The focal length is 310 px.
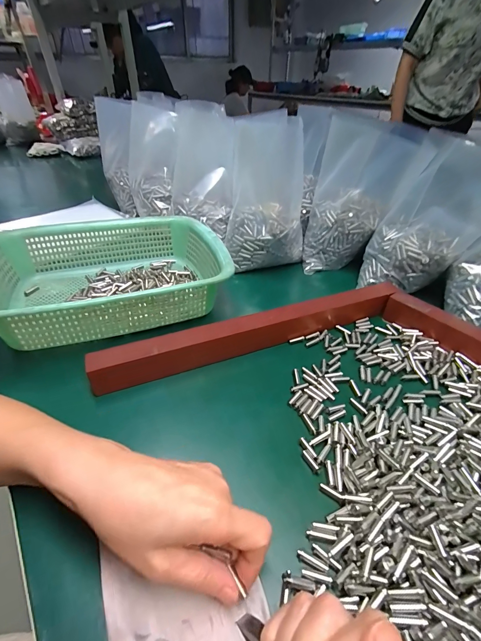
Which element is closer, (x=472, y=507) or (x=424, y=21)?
(x=472, y=507)

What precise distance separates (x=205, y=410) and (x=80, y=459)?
0.127 meters

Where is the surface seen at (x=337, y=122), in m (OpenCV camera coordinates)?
(0.144, -0.295, 0.453)

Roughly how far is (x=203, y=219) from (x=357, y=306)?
0.958ft

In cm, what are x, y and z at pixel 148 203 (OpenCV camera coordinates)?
(-18.7, -23.6, 61.7)

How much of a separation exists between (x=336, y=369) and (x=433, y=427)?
0.105m

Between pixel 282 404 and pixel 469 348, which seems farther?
pixel 469 348

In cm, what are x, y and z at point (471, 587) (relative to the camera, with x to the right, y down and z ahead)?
(14.2, 16.4, 18.7)

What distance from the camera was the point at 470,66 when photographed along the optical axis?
43.02 inches

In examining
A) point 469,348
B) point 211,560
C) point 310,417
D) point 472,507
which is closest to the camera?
point 211,560

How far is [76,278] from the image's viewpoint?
0.477 metres

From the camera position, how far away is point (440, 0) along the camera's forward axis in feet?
3.284

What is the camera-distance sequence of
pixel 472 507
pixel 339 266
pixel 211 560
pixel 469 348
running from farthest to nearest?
pixel 339 266 → pixel 469 348 → pixel 472 507 → pixel 211 560

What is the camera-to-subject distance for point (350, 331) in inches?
15.69

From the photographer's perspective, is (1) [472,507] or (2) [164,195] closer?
(1) [472,507]

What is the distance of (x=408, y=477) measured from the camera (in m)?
0.243

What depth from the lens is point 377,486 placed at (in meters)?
0.239

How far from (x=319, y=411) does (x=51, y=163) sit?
1.383m

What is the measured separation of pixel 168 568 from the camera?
17.0 centimetres

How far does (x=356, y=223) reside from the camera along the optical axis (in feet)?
1.555

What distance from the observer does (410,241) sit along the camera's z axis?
1.394 feet

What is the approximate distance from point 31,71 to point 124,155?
135.0 cm

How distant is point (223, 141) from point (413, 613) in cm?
57.8
